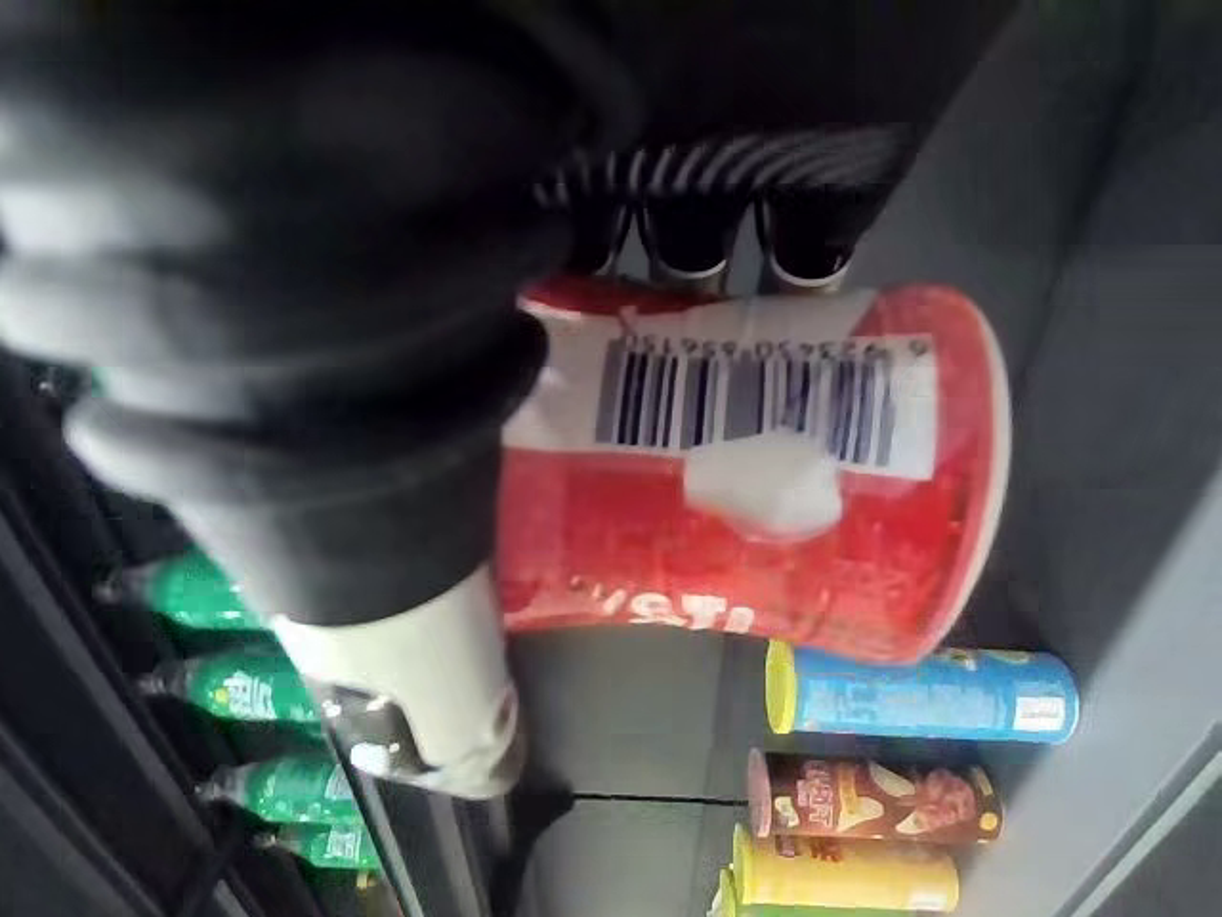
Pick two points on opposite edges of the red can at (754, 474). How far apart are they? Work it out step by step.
Real size ~ 5.5 cm
Edges: (741, 630), (770, 299)
Size in the image = sqrt((770 - 741)**2 + (630 - 299)**2) = 332 px
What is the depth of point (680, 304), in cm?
9.9
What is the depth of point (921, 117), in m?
0.065
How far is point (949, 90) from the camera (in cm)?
6.2
